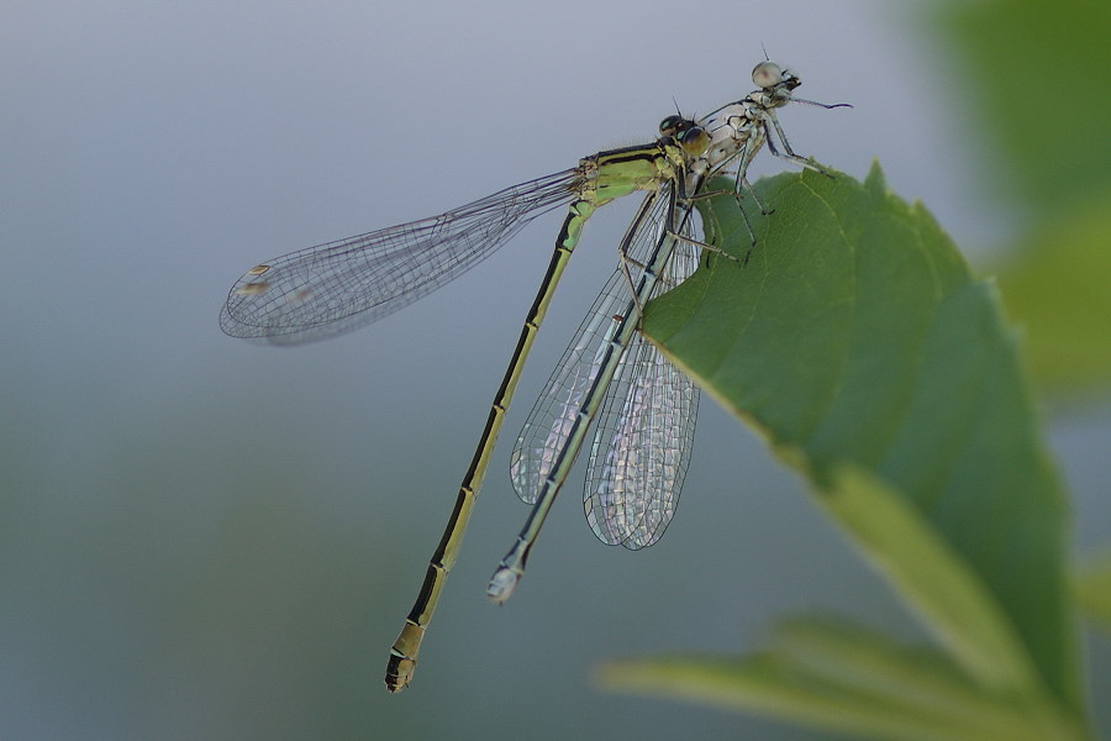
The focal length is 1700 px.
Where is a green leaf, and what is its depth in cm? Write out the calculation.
Location: (889, 411)
Opposite edges: (726, 185), (1078, 711)
Apparent size = √((1078 - 726)² + (711 - 185)²) = 633 px
Actual size ≈ 3.2 cm
Depth = focal length × actual size / apparent size = 1700 × 3.2 / 633 = 8.6 cm
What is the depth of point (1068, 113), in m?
0.096
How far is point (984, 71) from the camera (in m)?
0.100
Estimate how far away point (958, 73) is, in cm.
10.1
